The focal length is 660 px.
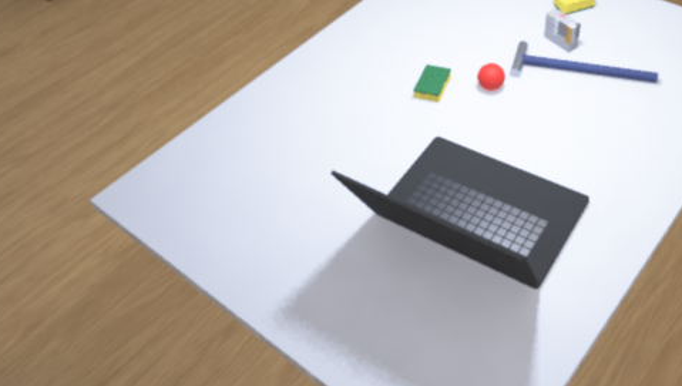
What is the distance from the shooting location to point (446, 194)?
51.27 inches

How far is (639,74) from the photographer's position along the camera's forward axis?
1431mm

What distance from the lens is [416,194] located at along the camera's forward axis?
1.31 meters

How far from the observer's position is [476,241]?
990 millimetres

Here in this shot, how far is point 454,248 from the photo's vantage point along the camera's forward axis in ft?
3.92

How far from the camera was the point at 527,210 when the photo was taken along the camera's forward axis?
124.7 centimetres

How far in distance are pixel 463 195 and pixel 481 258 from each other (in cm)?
19.2

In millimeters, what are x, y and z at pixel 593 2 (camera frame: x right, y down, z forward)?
(653, -496, 1634)

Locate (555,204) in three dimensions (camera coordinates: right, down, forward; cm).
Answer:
(42.0, 2.3, 124.5)

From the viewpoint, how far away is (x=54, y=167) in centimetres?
265.5

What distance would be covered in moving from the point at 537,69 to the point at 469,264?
1.916ft

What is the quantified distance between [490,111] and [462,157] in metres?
0.17

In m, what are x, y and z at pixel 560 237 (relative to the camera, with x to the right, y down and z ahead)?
(0.411, 0.083, 1.195)

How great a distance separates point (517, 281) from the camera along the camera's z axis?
116.3 cm

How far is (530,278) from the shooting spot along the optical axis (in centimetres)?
106.1

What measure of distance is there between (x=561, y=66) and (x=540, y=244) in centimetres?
51.7
